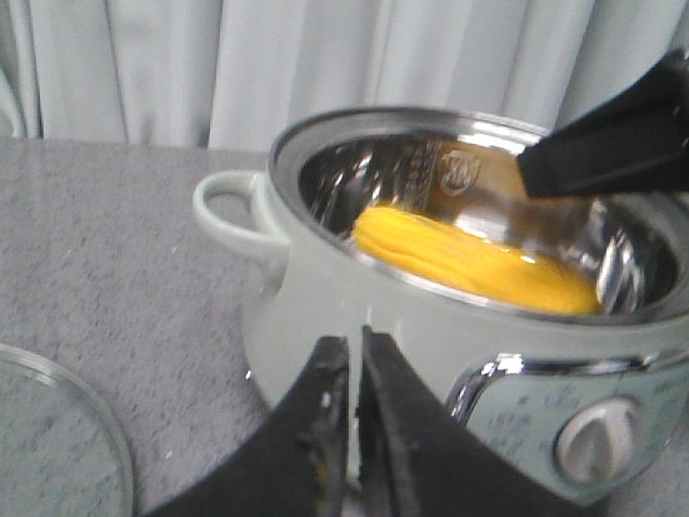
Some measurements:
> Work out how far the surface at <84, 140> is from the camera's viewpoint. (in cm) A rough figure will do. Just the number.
63
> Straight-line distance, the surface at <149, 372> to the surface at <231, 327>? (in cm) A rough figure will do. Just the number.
7
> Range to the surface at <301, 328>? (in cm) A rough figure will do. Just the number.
28
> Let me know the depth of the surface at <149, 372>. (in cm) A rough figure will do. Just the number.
38
